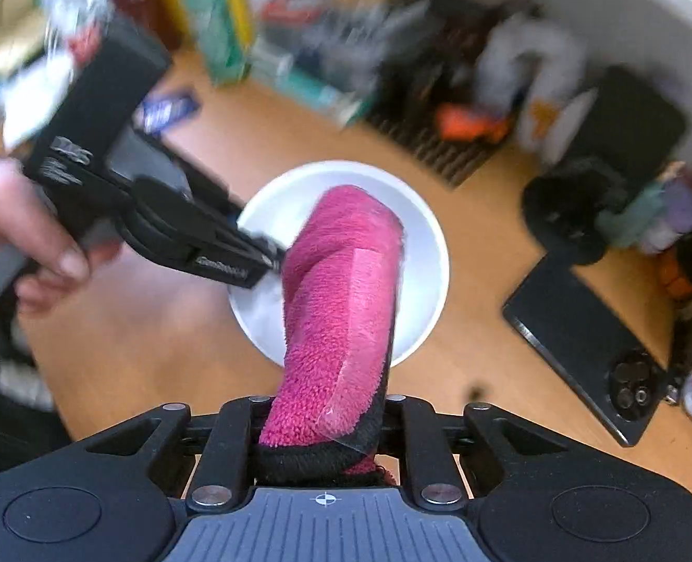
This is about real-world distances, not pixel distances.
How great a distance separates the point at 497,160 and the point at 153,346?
1.265ft

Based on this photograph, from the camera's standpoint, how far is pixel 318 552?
3.8cm

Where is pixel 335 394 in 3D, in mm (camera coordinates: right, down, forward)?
(-3, 30, 81)

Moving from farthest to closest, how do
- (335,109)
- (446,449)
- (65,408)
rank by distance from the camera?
(335,109) → (65,408) → (446,449)

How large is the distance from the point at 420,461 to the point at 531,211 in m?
0.289

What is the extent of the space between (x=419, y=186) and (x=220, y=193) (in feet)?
0.588

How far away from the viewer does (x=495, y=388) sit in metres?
0.218

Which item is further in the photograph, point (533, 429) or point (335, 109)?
point (335, 109)

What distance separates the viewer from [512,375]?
0.724 ft

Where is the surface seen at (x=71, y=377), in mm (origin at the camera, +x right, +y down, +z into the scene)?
(-271, 97, 222)

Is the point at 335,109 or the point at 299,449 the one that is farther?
the point at 335,109

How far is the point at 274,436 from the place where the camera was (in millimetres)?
75

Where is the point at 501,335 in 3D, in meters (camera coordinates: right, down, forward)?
(0.125, 0.043, 0.234)

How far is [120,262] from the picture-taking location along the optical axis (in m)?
0.271

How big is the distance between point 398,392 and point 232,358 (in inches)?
5.11

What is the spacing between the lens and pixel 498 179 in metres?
0.293

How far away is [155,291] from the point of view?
0.257 metres

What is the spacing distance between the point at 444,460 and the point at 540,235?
27.0 centimetres

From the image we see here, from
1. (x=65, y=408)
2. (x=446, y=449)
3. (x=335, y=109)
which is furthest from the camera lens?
(x=335, y=109)

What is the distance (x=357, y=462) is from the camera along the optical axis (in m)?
0.075

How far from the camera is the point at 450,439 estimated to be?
0.083m

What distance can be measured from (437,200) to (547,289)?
0.424ft
